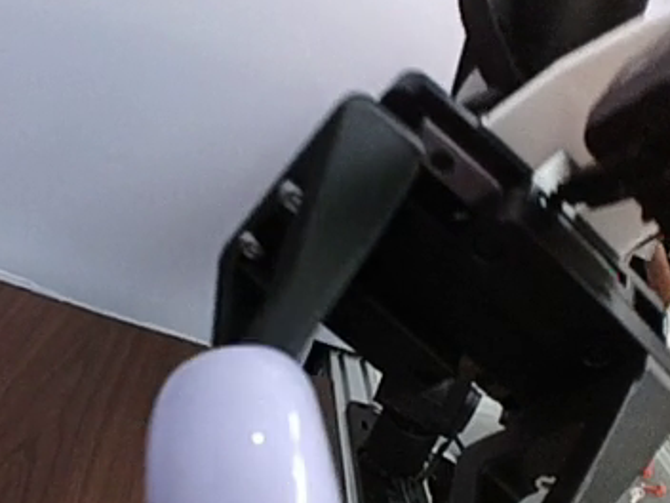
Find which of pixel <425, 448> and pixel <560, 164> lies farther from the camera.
Pixel <425, 448>.
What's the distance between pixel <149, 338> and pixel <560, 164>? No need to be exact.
Roughly 59 cm.
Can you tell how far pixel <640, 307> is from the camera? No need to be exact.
Roughly 16 cm.
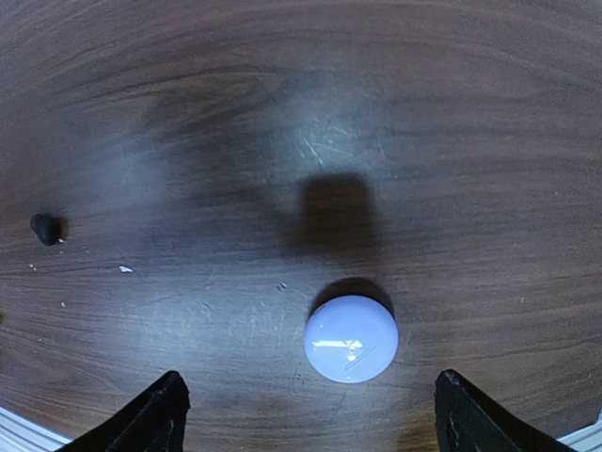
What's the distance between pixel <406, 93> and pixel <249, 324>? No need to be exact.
Roughly 15 cm.
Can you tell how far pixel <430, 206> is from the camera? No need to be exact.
Roughly 16 cm.
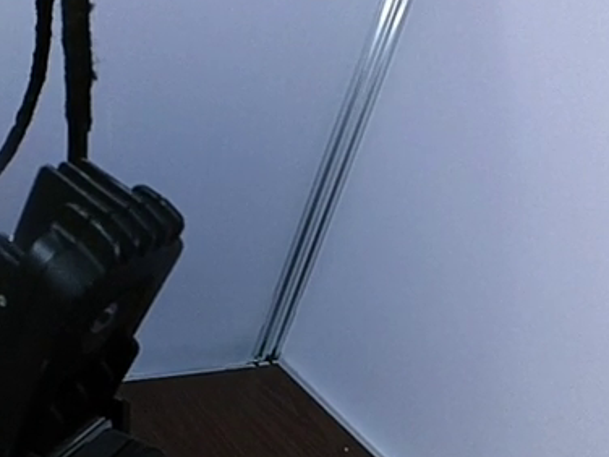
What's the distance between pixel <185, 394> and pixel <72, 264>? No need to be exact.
Roughly 65 cm.
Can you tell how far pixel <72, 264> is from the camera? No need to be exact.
Roughly 8 cm.
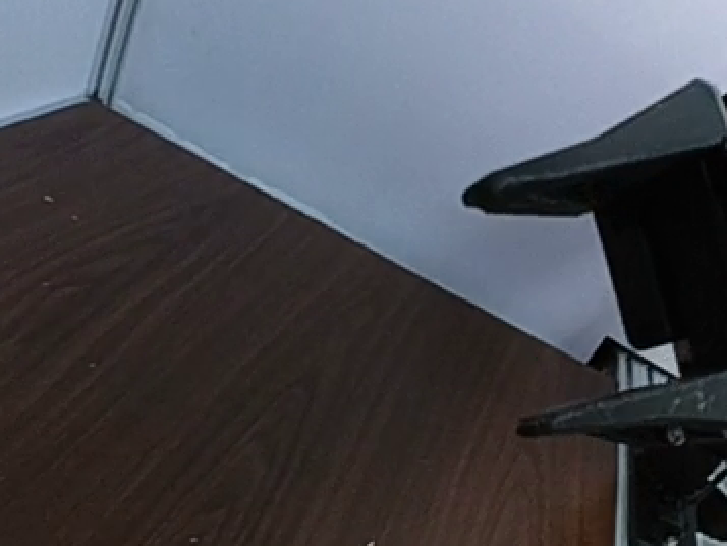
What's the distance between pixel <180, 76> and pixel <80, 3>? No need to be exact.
Roughly 16 cm.
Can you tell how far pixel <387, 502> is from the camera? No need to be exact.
Roughly 45 cm.
